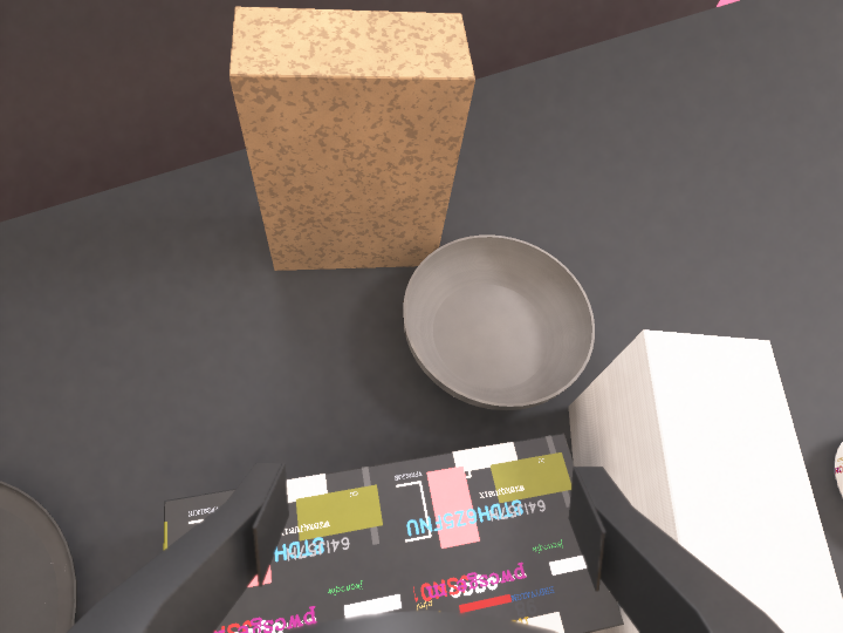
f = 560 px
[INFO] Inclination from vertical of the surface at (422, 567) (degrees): 90°
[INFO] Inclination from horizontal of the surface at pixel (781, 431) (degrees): 0°
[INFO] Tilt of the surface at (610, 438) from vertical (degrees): 0°
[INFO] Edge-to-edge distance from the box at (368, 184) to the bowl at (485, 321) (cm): 0.5 cm
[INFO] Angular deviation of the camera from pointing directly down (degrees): 29°
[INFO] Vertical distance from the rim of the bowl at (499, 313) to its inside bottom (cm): 3.2 cm
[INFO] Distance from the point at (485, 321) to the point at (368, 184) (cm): 14.2 cm
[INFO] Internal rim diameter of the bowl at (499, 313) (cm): 13.6 cm
